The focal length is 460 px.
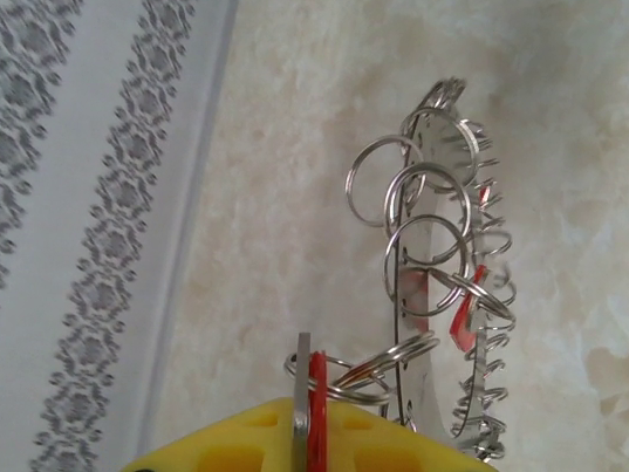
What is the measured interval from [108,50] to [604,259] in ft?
1.73

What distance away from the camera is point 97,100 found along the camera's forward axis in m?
0.51

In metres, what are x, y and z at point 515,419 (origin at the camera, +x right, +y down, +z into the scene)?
(0.133, 0.121, 0.299)

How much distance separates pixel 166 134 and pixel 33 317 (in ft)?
0.87

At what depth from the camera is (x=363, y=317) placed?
0.39m

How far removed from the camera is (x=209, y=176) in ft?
1.85

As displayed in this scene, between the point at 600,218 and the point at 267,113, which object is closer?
the point at 600,218

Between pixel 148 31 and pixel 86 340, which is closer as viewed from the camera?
pixel 86 340

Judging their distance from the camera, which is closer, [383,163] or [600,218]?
[600,218]

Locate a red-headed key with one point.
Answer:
[315, 392]

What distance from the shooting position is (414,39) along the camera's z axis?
437 millimetres

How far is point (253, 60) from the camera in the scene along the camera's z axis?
1.881 feet

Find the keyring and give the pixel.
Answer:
[446, 265]

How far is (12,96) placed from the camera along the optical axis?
444 millimetres

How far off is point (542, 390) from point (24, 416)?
0.46m

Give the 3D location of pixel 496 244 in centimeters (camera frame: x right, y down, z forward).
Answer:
(13.3, 0.6, 34.0)

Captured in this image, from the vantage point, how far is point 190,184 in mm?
587

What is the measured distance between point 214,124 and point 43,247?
0.808ft

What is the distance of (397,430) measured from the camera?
0.248 ft
